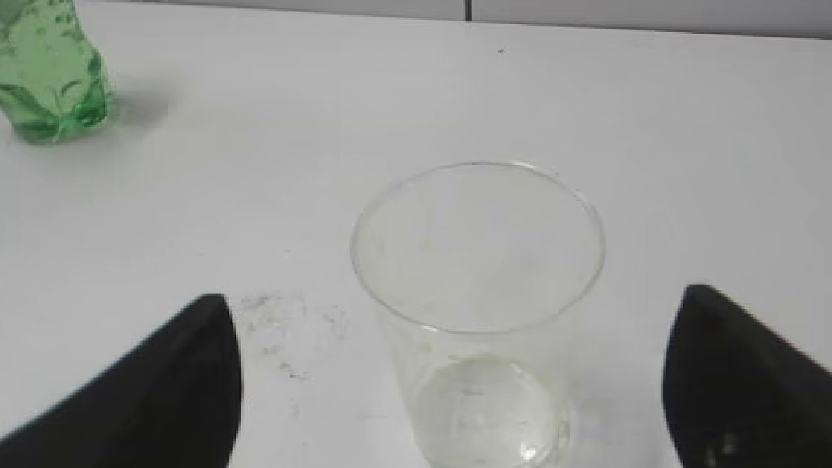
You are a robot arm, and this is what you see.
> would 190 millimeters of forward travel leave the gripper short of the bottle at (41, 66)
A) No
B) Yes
B)
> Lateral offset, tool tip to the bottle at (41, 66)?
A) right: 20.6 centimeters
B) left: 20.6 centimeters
B)
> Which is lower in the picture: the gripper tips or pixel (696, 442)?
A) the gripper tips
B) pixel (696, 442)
B)
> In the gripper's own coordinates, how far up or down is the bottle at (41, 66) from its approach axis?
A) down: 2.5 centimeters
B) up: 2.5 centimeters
A)
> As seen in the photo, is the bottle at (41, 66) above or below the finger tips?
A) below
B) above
B)
